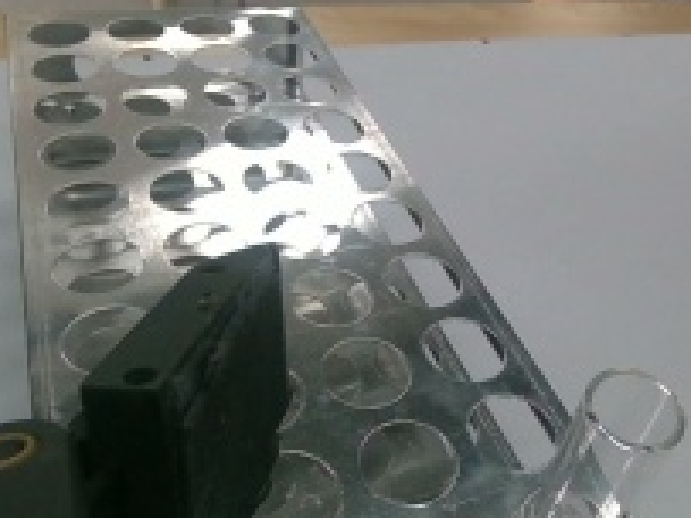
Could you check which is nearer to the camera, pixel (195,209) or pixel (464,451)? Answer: Pixel (464,451), it seems.
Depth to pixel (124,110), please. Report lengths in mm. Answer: It's roughly 226 millimetres from the lens.
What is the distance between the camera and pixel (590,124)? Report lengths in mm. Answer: Close to 395 millimetres.
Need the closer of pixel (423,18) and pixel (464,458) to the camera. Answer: Pixel (464,458) is closest.
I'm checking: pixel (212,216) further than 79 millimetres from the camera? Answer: yes
